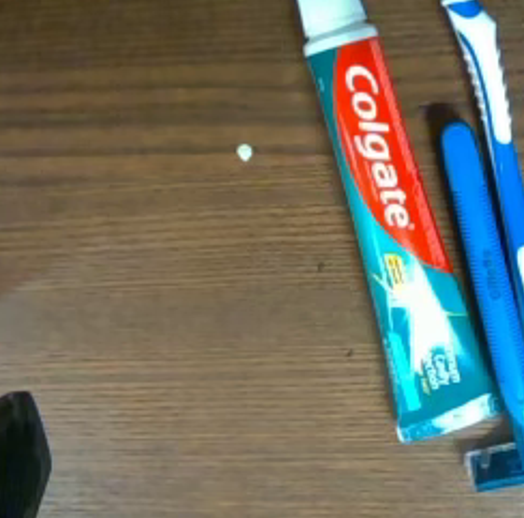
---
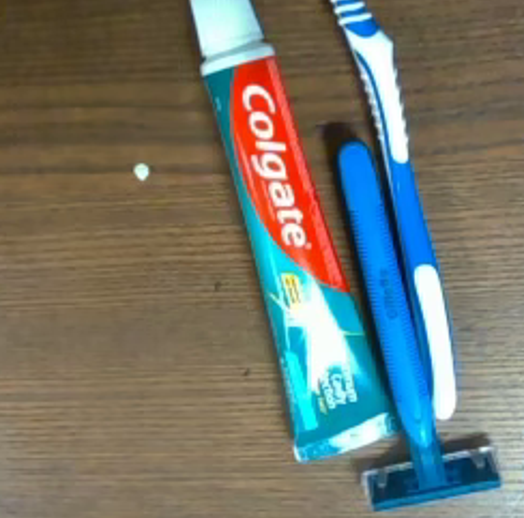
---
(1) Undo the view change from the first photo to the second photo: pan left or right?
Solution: left
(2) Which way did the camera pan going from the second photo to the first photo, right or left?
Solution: left
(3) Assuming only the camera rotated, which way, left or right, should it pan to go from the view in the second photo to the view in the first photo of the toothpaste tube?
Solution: left
